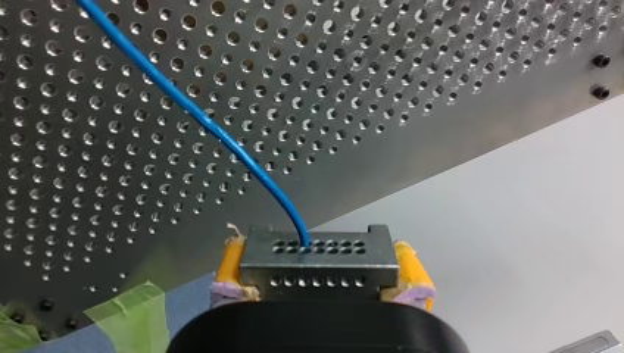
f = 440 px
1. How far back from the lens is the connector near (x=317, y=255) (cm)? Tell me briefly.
11.6 cm from the camera.
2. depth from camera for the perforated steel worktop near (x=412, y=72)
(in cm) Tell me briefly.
Around 32.5 cm.
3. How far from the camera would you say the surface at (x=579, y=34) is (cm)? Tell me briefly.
Roughly 33.2 cm.
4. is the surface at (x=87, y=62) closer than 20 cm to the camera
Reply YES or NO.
NO.
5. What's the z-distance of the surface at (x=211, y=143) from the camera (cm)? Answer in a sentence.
I'd estimate 32.7 cm.
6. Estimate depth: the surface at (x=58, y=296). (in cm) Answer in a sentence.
I'd say 38.5 cm.
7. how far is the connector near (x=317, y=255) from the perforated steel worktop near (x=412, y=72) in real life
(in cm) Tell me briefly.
Somewhere around 24.4 cm.
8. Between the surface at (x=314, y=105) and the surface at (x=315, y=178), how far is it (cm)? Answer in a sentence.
They're about 6.5 cm apart.
